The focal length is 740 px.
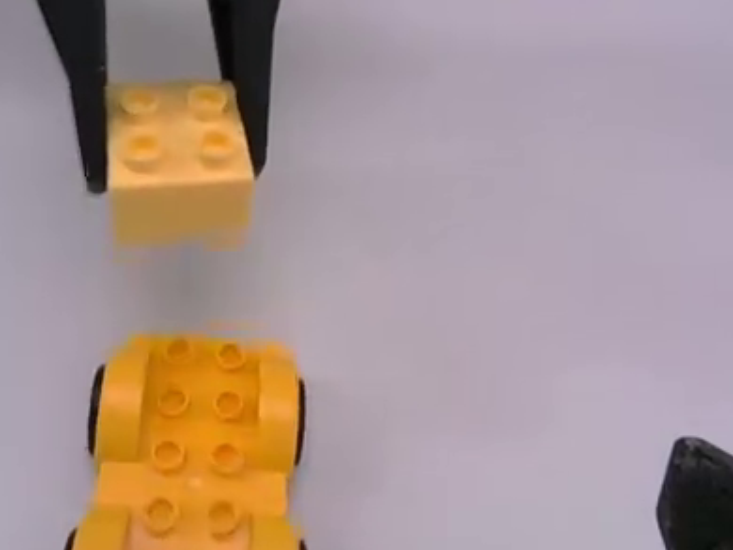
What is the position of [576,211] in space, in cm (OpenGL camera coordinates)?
(9.0, 2.8, -32.8)

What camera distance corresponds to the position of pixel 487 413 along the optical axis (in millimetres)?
259

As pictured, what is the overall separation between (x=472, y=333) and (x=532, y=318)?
27 mm

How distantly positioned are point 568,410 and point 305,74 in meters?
0.19

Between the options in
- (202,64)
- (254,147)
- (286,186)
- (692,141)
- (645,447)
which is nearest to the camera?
(254,147)

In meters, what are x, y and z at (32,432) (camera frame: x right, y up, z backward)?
(-0.101, -0.048, -0.220)

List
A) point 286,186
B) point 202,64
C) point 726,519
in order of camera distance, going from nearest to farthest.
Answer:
point 726,519, point 286,186, point 202,64

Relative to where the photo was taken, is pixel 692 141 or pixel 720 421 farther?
pixel 692 141

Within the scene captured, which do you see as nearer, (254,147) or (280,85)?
(254,147)

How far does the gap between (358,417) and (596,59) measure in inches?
10.20

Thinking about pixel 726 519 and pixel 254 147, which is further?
pixel 254 147

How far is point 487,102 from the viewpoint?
36.0 cm

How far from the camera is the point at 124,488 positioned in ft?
0.64

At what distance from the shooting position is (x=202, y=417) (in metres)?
0.21

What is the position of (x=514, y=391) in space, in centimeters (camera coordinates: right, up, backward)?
(5.1, -4.0, -26.7)

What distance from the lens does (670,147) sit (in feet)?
1.21

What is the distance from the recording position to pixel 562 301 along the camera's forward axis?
0.972 ft

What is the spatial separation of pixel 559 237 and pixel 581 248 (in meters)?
0.01

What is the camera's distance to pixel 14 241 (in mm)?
257

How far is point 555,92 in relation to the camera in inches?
14.80

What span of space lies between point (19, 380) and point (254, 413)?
7.8 centimetres

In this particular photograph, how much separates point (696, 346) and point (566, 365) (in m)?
0.06

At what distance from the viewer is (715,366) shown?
293mm
